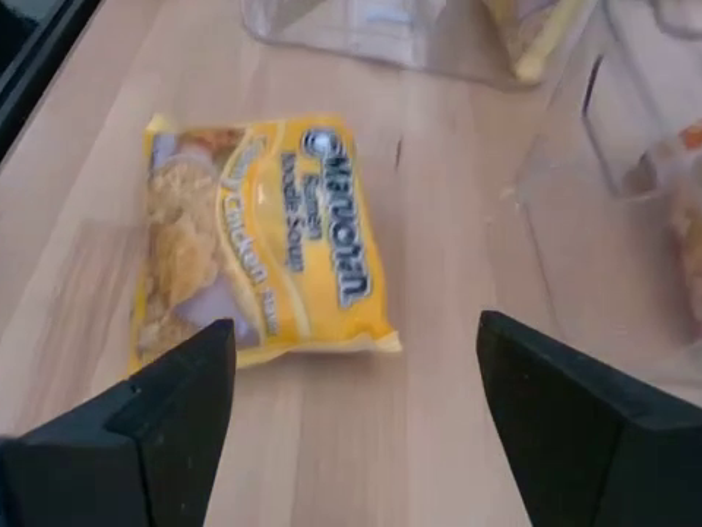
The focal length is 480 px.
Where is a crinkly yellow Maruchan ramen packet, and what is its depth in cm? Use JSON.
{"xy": [265, 258], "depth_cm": 20.0}
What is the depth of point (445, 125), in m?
0.310
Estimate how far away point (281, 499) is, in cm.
18.4
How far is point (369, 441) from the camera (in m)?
0.199
